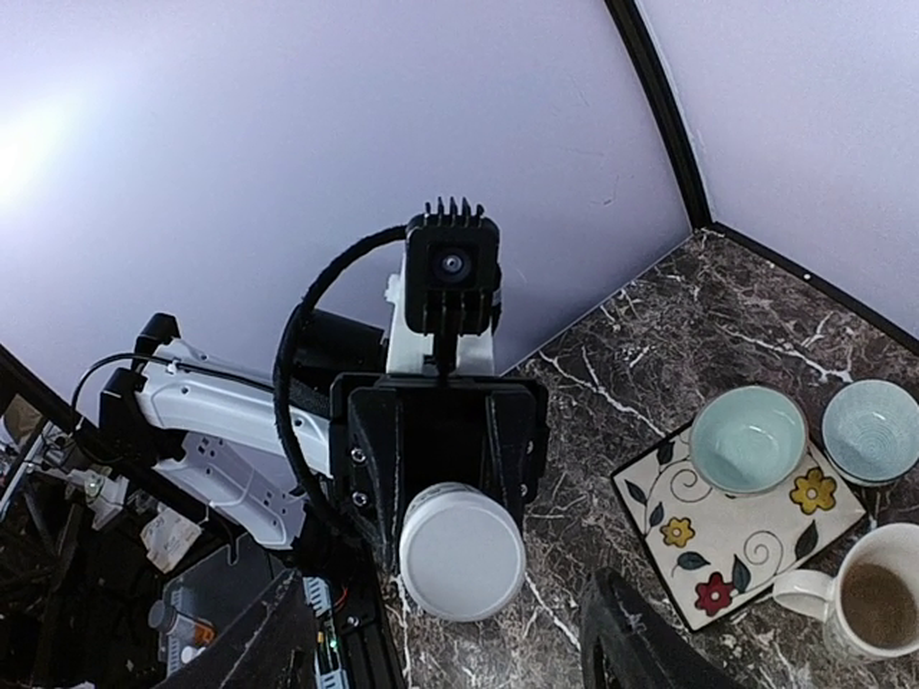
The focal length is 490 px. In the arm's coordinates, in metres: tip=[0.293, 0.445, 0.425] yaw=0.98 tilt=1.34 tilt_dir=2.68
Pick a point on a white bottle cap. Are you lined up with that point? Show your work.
White bottle cap: pixel (461, 546)
Where the gripper would land, going straight down: (466, 605)
Gap right in the picture ≈ 0.002 m
Gap up in the picture ≈ 0.012 m
Picture right, in the arm's axes = (cos(yaw), sin(yaw)) = (cos(0.98), sin(0.98)) = (0.557, 0.830)
Picture up, in the arm's axes = (-sin(yaw), cos(yaw)) = (-0.830, 0.557)
Move = gap right × picture right + gap up × picture up = 0.002 × (0.557, 0.830) + 0.012 × (-0.830, 0.557) = (-0.009, 0.008) m
New position = tip + move = (0.293, 0.445) + (-0.009, 0.008) = (0.284, 0.453) m
Length of the move = √((-0.009)² + 0.008²) = 0.012 m
Lined up (within 0.02 m)? 0.012 < 0.02, so yes
